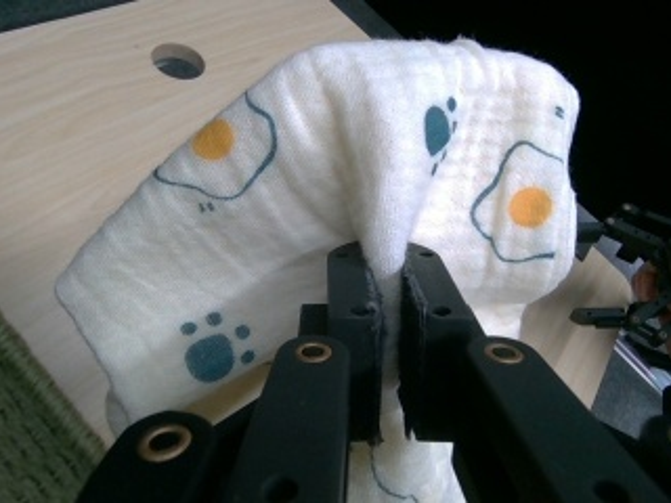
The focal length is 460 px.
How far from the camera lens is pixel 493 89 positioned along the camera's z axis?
0.13m

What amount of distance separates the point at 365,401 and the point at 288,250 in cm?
5.1

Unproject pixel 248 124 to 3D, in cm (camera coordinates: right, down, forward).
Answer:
(-2.2, -3.1, 11.2)

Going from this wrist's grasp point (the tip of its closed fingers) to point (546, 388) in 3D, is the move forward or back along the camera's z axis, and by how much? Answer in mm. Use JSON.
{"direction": "back", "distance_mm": 50}

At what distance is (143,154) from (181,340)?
11.89 inches

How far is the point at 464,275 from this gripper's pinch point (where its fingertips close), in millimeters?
31

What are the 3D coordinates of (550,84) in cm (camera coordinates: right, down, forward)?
(6.2, -4.8, 13.0)

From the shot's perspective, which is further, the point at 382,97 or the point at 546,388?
the point at 382,97

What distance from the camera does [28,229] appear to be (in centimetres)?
31.6

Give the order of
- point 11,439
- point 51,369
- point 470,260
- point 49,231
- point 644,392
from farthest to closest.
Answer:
point 644,392
point 49,231
point 51,369
point 11,439
point 470,260

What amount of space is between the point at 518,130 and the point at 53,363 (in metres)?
0.30

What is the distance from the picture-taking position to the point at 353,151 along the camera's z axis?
0.350 ft

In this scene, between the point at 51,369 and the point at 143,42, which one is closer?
the point at 51,369

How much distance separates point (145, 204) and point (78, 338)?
225 mm

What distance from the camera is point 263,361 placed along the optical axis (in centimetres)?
12.8

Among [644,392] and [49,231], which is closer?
[49,231]

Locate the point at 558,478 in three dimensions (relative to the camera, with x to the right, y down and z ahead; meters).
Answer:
(0.024, 0.024, 0.047)

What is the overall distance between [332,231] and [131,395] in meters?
0.07

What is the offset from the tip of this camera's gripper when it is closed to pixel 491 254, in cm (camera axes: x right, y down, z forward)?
(3.3, -0.6, 1.7)

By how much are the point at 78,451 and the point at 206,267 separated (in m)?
0.21

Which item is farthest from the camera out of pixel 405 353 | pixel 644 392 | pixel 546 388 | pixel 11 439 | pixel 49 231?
pixel 644 392

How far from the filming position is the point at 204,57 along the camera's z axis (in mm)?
461

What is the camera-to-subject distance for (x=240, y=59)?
0.48 meters

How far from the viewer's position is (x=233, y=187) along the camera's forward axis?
0.370 ft

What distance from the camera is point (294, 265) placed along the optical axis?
0.12 m

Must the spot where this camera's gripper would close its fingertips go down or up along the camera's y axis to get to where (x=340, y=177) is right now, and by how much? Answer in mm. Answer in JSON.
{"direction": "up", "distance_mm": 25}

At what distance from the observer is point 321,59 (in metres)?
0.11
